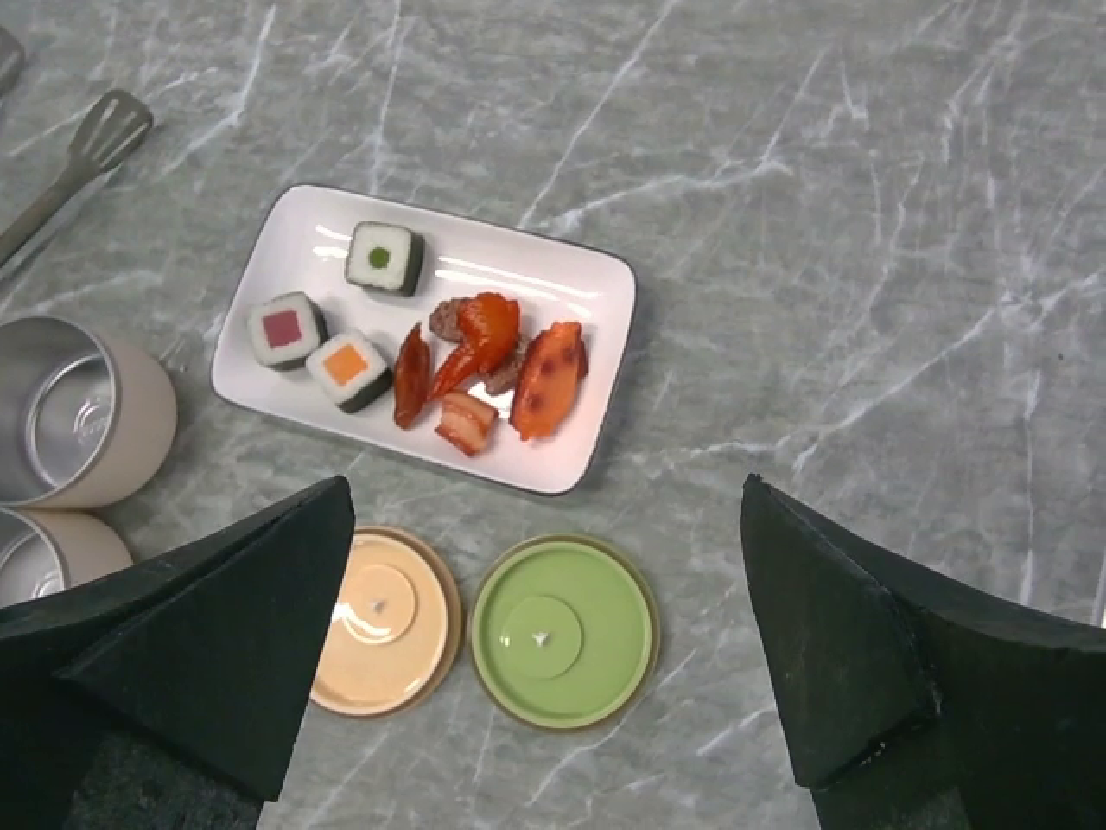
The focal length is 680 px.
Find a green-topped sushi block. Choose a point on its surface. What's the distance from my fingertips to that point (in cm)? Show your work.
Where the fingertips would meet: at (541, 496), depth ≈ 14.9 cm
Green-topped sushi block: at (386, 251), depth ≈ 42.8 cm
Ahead = object depth − fingertip depth = 42.8 − 14.9 = 27.9 cm
Right of the fingertips ≈ -10.8 cm
Down from the fingertips ≈ -11.9 cm
Total distance = √(ahead² + right² + down²) = √(27.9² + (-10.8)² + (-11.9)²) = 32.2 cm
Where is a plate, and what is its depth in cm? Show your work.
Position in the image: (559, 280)
Opposite edges: (242, 279), (614, 385)
Apparent span = √((614 − 242)² + (385 − 279)²) = 387 px
Physical span ≈ 25.1 cm
Depth = focal length × physical span / apparent span = 680 × 25.1 / 387 = 44.1 cm
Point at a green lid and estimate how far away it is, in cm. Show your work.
Position in the image: (565, 638)
Opposite edges: (564, 536), (564, 728)
Apparent span = 728 − 536 = 192 px
Physical span ≈ 10.8 cm
Depth = focal length × physical span / apparent span = 680 × 10.8 / 192 = 38.3 cm
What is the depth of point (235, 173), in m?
0.487
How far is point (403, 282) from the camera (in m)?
0.427
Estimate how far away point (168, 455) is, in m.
0.452
